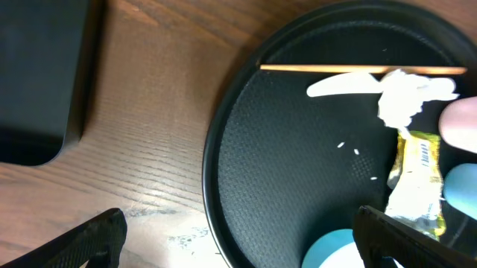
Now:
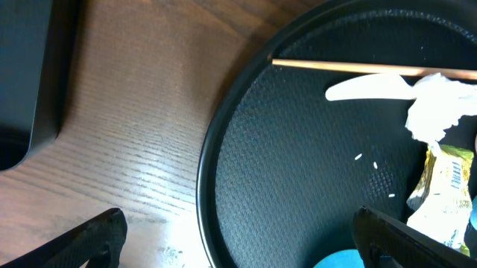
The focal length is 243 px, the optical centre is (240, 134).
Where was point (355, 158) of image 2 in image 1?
[338, 147]
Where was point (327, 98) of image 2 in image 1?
[309, 95]
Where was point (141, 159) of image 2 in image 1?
[153, 156]
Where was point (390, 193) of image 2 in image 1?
[372, 176]
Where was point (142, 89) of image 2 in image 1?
[152, 96]
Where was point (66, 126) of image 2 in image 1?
[88, 130]
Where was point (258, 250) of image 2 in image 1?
[259, 235]
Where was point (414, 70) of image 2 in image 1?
[380, 68]
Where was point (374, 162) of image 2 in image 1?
[355, 149]
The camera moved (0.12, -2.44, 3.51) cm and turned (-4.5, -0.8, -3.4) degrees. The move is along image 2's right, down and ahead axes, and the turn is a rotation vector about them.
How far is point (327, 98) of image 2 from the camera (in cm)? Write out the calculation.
Match in image 1: (309, 95)
Lens distortion: small
With the camera's turn undone = (309, 95) rotated by (4.5, 0.8, 3.4) degrees = (317, 79)
Disparity in y = 79 − 98 = -19 px
Pixels from centre = 79 − 134 = -55 px
Depth = (focal length × move down − pixels from centre × move ahead) / disparity = (243 × (-2.44) − (-55) × 3.51) / (-19) = (-592.92 − (-193.05)) / (-19) = -399.87 / (-19) = 21.0 cm
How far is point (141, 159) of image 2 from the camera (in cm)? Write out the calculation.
Match in image 1: (153, 156)
Lens distortion: small
With the camera's turn undone = (153, 156) rotated by (4.5, 0.8, 3.4) degrees = (157, 132)
Disparity in y = 132 − 159 = -27 px
Pixels from centre = 132 − 134 = -2 px
Depth = (focal length × move down − pixels from centre × move ahead) / disparity = (243 × (-2.44) − (-2) × 3.51) / (-27) = (-592.92 − (-7.02)) / (-27) = -585.9 / (-27) = 21.7 cm
